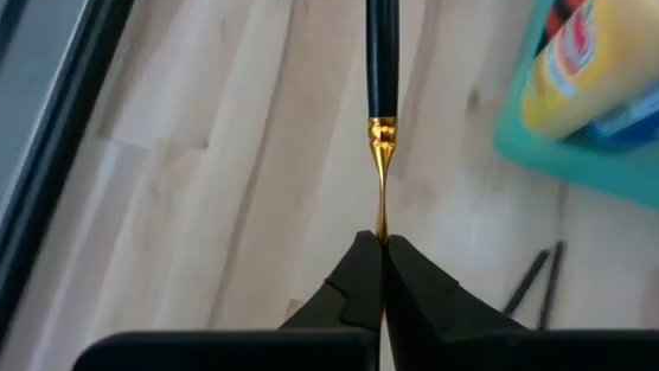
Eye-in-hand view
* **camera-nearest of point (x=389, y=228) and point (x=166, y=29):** point (x=389, y=228)
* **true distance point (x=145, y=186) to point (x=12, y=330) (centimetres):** 13.2
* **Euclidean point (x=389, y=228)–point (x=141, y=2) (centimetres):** 26.3
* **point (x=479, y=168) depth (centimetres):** 26.0
